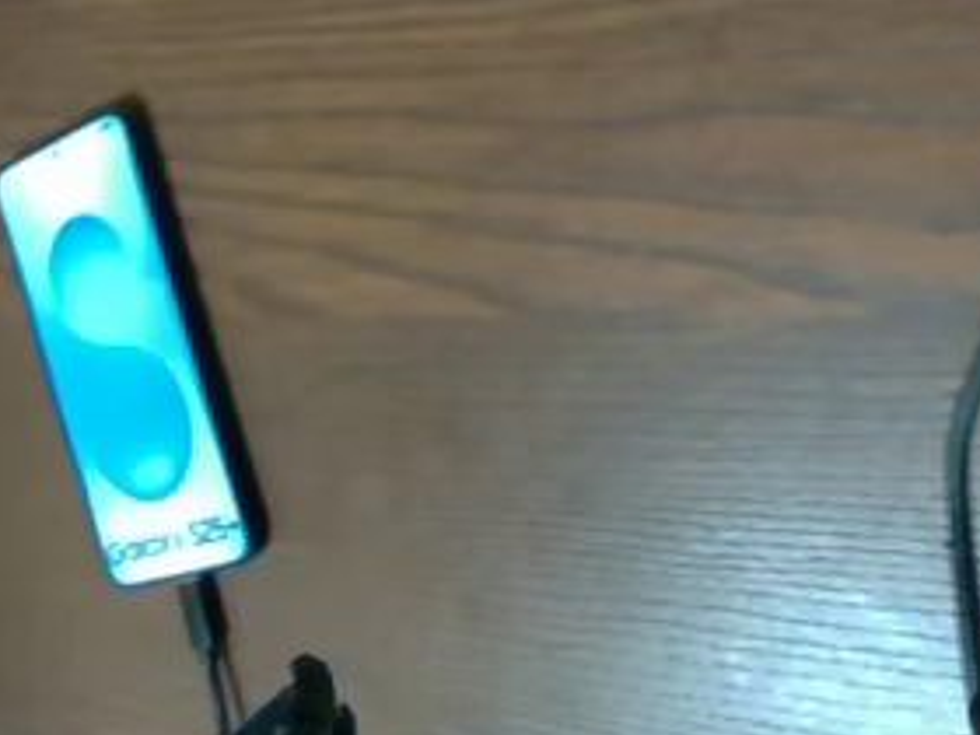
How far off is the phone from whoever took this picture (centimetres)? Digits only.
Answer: 38.2
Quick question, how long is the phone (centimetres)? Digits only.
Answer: 15.5
